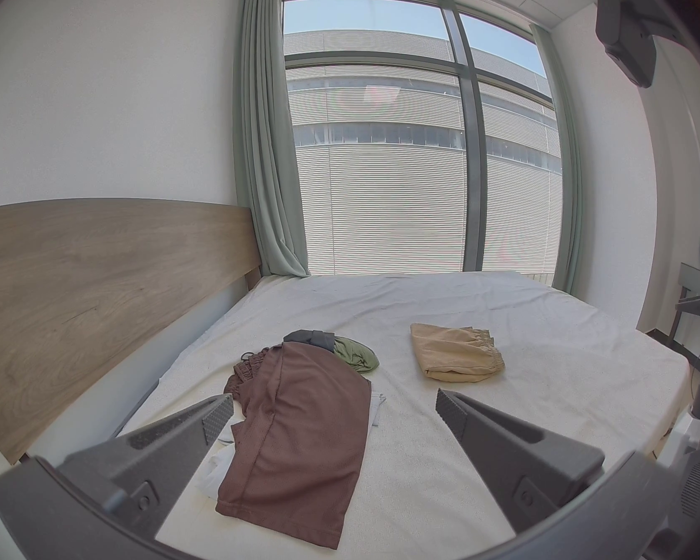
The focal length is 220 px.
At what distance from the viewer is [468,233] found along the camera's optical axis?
5.275 ft

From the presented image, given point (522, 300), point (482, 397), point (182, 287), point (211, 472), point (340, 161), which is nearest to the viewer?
point (211, 472)

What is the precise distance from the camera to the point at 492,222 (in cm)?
151.2

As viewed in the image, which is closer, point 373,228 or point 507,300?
point 507,300

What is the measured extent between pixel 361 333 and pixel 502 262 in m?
1.539

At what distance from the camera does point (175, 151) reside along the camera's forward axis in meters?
0.602

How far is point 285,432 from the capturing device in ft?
0.999

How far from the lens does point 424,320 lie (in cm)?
79.1

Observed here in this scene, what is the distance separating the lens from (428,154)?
1.448 meters

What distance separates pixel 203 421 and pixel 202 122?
4.106 feet

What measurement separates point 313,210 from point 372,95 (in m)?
0.972

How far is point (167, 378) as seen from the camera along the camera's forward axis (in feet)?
1.350

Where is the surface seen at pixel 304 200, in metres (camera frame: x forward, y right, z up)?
(1.413, -0.308, 0.547)

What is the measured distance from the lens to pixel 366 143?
138.1 cm

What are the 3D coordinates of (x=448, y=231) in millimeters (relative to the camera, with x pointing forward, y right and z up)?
(1616, 775, 382)

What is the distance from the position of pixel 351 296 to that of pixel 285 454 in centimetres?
81.8

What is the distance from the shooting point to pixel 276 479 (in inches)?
8.98

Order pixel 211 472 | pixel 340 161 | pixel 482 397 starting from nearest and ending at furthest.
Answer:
1. pixel 211 472
2. pixel 482 397
3. pixel 340 161

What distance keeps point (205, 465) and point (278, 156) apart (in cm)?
145.0

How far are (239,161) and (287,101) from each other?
0.509 m

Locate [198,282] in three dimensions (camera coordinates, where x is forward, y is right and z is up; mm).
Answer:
(708, -576, -6)

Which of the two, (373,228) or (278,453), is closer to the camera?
(278,453)

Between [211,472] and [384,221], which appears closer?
[211,472]
